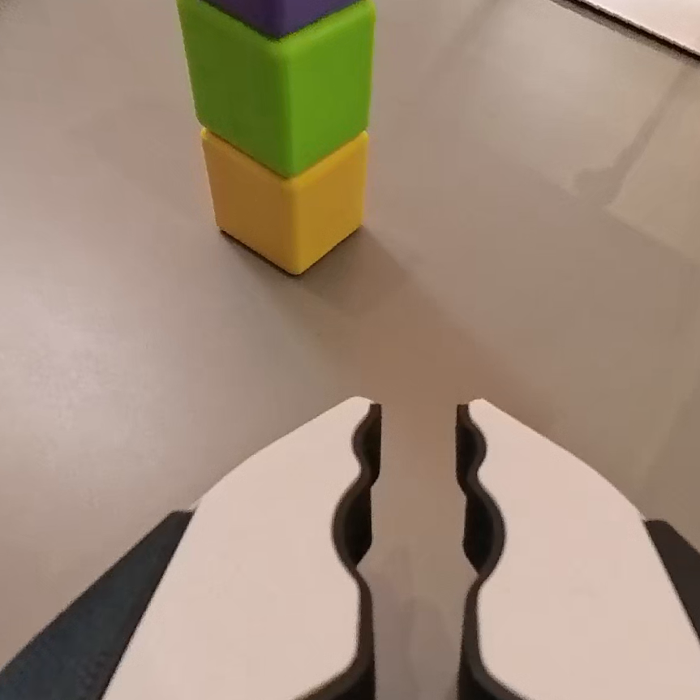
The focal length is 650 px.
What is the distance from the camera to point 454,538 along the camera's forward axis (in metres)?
0.187

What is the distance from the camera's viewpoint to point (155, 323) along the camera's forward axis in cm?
23.7

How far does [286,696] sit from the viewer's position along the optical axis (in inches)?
2.60

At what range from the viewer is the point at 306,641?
0.238 ft

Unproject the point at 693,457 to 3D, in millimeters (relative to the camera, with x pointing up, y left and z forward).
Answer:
(-38, -118, 208)

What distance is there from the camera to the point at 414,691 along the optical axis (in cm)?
15.9

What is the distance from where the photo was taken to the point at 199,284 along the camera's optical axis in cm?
24.9

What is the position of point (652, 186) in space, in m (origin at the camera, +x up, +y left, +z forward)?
(0.071, -0.141, 0.300)

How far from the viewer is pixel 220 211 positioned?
255mm

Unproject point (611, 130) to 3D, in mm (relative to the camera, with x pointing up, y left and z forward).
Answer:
(103, -130, 326)

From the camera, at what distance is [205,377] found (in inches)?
8.76

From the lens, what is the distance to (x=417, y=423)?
0.214 m
